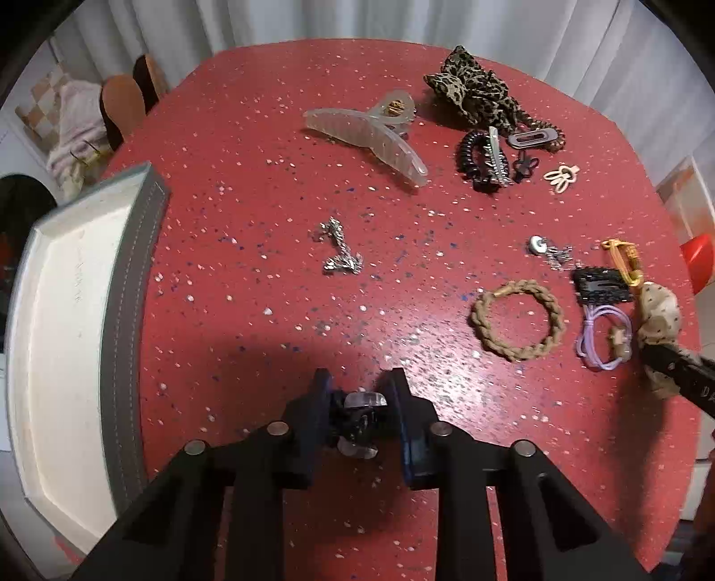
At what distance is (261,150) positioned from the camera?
0.177 m

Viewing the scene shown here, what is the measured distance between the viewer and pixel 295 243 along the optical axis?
15.1cm

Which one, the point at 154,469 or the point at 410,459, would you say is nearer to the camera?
the point at 410,459

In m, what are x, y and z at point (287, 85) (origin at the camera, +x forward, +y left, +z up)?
(0.211, 0.075, 0.229)

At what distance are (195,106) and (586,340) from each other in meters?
0.419

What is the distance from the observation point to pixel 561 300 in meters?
0.144

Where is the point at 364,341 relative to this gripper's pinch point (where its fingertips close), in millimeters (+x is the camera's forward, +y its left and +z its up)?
(5, -2, 18)

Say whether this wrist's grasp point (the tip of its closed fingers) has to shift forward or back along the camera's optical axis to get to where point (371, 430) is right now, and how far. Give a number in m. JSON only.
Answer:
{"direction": "back", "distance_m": 0.021}

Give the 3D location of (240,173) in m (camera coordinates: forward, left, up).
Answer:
(0.169, 0.086, 0.096)

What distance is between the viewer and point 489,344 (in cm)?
13.2

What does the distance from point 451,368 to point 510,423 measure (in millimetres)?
47

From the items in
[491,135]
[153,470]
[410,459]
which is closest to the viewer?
[410,459]

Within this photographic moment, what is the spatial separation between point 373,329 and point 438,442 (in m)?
0.073

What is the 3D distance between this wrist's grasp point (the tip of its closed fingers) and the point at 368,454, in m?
0.037

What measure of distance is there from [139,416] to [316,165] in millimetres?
198

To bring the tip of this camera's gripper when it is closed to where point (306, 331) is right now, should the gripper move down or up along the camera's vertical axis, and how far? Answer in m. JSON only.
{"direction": "up", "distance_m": 0.022}

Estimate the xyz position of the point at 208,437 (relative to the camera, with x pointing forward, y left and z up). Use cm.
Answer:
(11.8, 8.0, -6.9)

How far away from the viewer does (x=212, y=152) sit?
0.585 feet

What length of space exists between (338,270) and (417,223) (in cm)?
5.5

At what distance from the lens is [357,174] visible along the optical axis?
168 millimetres

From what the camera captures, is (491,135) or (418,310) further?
(491,135)

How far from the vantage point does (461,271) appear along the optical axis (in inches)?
5.81

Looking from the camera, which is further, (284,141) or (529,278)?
(284,141)

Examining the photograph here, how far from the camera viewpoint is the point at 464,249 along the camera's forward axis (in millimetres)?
152

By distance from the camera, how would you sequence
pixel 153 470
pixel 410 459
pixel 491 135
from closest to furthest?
pixel 410 459 < pixel 153 470 < pixel 491 135

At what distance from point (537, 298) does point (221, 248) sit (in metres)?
0.194

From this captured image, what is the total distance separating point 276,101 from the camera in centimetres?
20.0
